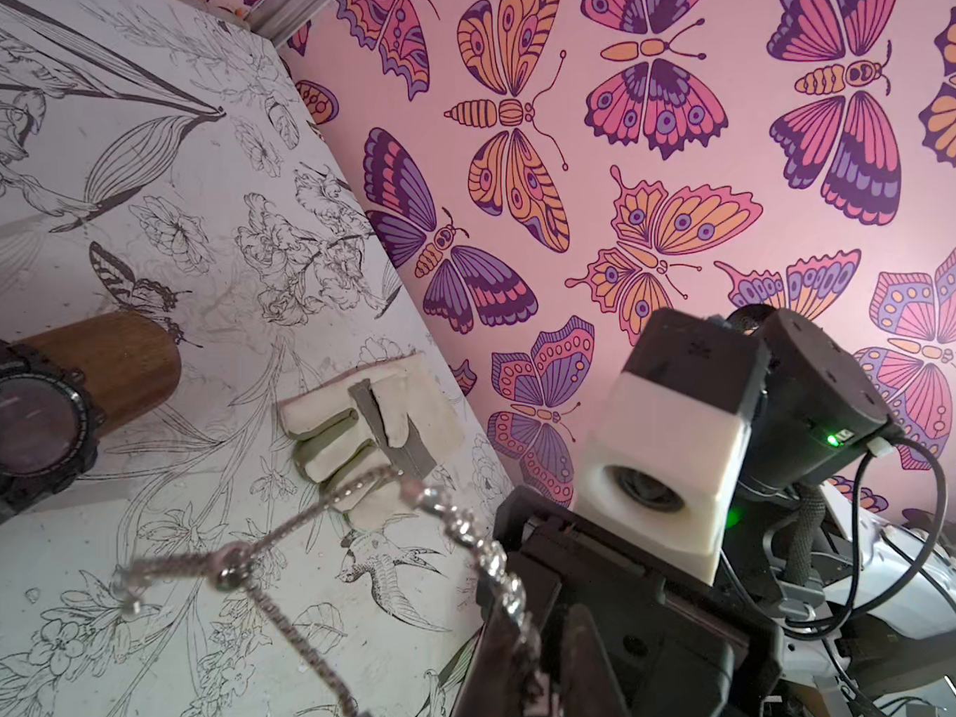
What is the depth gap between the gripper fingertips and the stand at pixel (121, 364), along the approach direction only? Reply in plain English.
The forward offset of the stand at pixel (121, 364) from the gripper's fingertips along the gripper's pointing direction is 5.7 inches.
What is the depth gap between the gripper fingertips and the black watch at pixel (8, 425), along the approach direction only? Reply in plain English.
The forward offset of the black watch at pixel (8, 425) from the gripper's fingertips along the gripper's pointing direction is 3.4 inches.
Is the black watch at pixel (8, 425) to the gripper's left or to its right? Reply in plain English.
To reach the black watch at pixel (8, 425), the hand has to go left.
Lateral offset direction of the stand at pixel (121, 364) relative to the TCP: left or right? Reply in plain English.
To bring the tool in line with the stand at pixel (121, 364), nudge it left.
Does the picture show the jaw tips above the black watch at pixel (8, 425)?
No.
